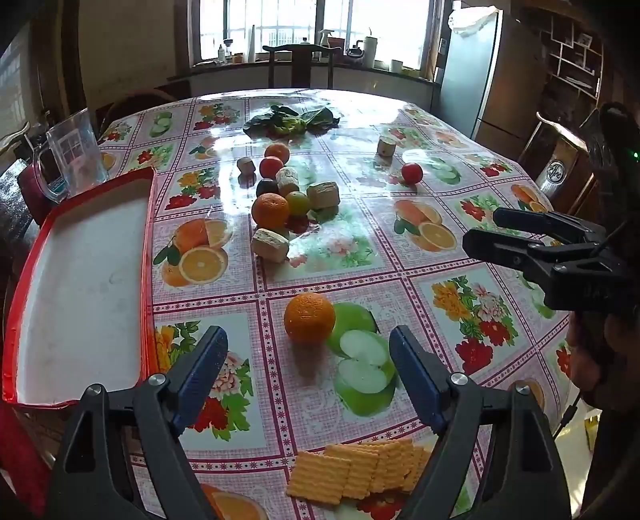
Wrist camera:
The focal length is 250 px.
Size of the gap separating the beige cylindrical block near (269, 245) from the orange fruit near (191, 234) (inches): 2
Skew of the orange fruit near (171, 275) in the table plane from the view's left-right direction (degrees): 32
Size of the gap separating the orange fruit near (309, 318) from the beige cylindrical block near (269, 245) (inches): 2
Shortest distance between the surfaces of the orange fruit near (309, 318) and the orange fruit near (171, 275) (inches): 4
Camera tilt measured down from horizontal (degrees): 49
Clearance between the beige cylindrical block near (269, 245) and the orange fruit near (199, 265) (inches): 1
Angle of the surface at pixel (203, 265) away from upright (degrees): 89
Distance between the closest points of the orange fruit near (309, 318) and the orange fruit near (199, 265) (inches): 3
